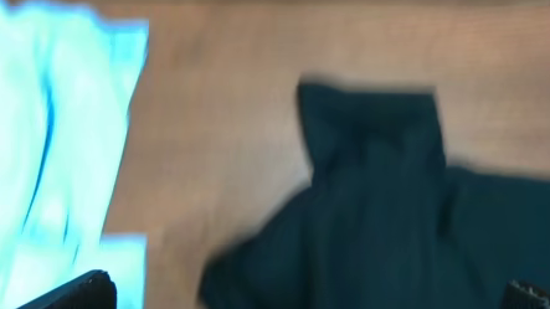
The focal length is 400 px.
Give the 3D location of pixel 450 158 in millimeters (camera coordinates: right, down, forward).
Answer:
(180, 4, 401)

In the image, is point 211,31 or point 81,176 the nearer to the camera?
point 81,176

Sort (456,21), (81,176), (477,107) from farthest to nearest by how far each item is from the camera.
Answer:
(456,21), (477,107), (81,176)

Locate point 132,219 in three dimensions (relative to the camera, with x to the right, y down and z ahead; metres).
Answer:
(-0.132, 0.060, 0.388)

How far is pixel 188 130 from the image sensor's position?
0.412m

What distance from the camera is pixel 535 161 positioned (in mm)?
399

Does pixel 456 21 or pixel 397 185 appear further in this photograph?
pixel 456 21

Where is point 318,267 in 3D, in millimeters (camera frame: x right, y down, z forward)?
(39, 101, 358)

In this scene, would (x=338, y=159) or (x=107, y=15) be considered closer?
(x=338, y=159)

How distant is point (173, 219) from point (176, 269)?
4.6 cm

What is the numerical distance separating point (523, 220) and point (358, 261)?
0.574 feet

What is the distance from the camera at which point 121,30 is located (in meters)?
0.435

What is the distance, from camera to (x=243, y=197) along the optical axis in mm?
393

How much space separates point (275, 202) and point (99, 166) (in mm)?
168

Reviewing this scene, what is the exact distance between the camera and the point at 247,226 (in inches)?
15.17

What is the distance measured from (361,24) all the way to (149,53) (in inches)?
9.13

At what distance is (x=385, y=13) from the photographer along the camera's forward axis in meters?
0.448

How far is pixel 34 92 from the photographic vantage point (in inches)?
15.49

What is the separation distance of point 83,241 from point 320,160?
0.750 ft

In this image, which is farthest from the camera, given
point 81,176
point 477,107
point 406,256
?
point 477,107

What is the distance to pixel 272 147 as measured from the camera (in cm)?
40.6

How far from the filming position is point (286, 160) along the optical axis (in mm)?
402

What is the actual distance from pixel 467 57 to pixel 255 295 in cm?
33.7
